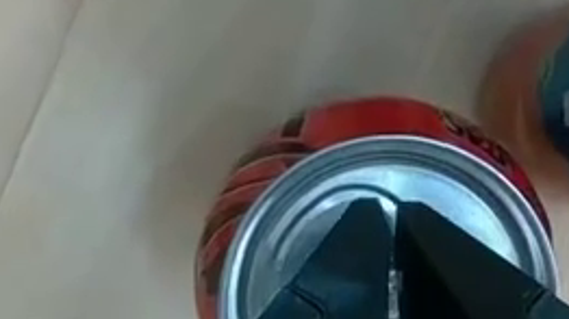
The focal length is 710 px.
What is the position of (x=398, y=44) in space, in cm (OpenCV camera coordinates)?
(3.8, -3.8, 23.1)

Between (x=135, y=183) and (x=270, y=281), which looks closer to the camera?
(x=270, y=281)

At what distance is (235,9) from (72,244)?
3.67 inches

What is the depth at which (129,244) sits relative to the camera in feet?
0.779

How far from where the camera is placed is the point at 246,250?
0.120 metres

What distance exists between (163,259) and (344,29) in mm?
96

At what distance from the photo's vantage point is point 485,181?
0.388ft

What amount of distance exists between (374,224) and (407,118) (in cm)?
3.4

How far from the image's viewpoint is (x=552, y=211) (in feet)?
0.763

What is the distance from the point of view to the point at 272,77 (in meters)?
0.232

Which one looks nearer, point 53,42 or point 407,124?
point 407,124

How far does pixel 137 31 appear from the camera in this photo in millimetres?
232

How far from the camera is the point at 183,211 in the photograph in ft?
0.776

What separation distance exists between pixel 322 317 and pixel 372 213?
31 millimetres

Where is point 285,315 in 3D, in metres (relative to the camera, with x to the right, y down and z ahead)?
(0.000, 0.015, 0.070)

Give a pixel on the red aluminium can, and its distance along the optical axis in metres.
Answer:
(392, 122), 0.122 metres

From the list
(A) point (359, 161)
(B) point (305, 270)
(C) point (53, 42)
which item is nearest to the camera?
(B) point (305, 270)

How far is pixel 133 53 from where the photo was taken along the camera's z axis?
9.14 inches
